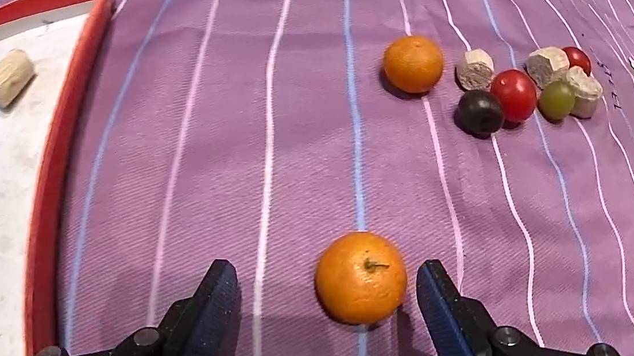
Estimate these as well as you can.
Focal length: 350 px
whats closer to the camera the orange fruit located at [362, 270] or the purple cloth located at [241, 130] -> the orange fruit
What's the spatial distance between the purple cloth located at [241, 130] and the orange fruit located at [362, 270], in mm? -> 92 mm
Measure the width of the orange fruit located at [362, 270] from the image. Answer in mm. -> 34 mm
